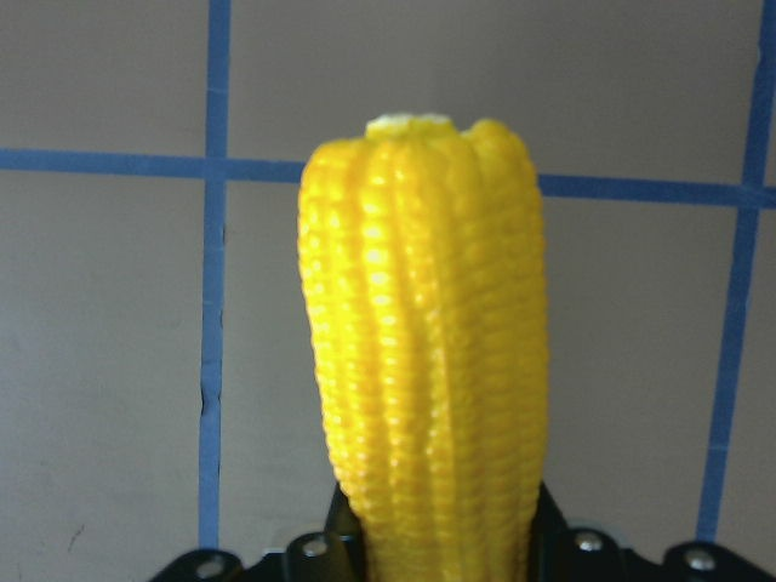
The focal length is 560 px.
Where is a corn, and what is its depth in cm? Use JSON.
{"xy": [421, 241], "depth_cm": 10.6}
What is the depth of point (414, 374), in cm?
11.3
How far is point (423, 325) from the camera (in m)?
0.110
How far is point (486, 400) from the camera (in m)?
0.117
